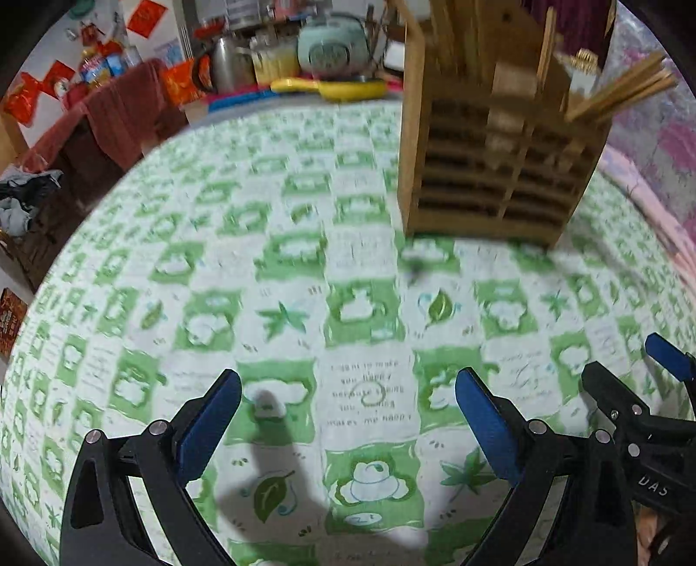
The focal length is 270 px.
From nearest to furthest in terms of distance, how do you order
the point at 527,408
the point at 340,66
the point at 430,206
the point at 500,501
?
the point at 500,501, the point at 527,408, the point at 430,206, the point at 340,66

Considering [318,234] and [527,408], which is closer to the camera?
[527,408]

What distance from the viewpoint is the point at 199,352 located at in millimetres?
133

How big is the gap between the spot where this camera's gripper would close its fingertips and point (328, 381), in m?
0.013

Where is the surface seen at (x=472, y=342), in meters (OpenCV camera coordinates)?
(0.068, 0.026, 0.137)

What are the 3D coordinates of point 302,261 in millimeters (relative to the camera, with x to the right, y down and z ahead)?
(-30, -23, 171)

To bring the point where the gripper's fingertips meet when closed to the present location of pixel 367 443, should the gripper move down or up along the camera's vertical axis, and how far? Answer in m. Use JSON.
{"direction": "down", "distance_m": 0.032}

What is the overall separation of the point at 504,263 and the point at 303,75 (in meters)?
0.844

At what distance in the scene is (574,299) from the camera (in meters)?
0.151

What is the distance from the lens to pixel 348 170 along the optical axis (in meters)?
0.243

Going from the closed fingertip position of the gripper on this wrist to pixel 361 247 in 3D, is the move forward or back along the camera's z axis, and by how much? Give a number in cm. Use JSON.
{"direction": "forward", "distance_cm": 4.8}

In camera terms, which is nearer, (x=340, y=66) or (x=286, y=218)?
(x=286, y=218)

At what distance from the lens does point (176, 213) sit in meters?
0.214

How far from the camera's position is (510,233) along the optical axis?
17.4 cm

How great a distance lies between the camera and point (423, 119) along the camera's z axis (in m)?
0.117

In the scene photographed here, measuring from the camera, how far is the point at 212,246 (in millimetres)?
183

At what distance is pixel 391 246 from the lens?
180mm

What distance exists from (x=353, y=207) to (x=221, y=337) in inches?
5.46

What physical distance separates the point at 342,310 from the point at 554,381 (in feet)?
0.450

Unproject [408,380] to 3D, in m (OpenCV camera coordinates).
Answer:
(0.029, 0.041, 0.126)

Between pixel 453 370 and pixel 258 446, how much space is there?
104 millimetres

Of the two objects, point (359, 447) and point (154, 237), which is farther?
point (154, 237)

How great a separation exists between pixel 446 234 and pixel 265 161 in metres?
0.211

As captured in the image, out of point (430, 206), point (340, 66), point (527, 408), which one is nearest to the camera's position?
point (527, 408)

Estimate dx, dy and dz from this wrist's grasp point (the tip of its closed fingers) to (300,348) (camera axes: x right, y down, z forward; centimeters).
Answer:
(-2.5, -0.8, 0.6)

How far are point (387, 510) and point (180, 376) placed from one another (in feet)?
0.416

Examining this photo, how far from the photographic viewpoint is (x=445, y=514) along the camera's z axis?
86 millimetres
